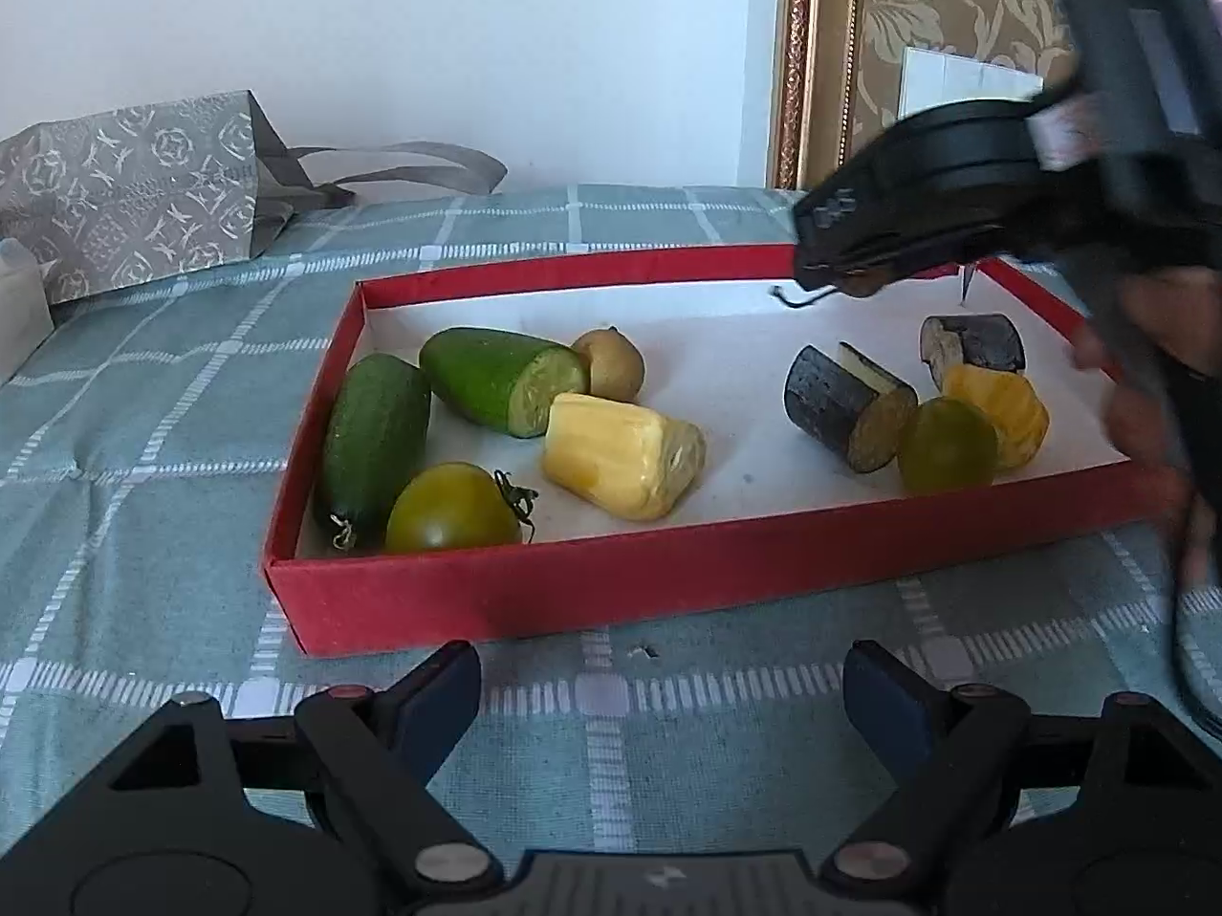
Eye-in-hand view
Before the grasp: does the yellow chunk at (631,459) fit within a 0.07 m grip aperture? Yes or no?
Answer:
yes
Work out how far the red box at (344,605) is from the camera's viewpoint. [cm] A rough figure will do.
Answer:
about 15 cm
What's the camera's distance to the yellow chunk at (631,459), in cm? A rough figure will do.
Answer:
about 20 cm
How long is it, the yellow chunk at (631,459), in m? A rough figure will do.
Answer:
about 0.05 m
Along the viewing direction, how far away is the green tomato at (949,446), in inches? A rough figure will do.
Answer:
about 8 in
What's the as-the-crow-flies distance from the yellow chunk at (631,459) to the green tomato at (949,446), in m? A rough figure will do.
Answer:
about 0.10 m
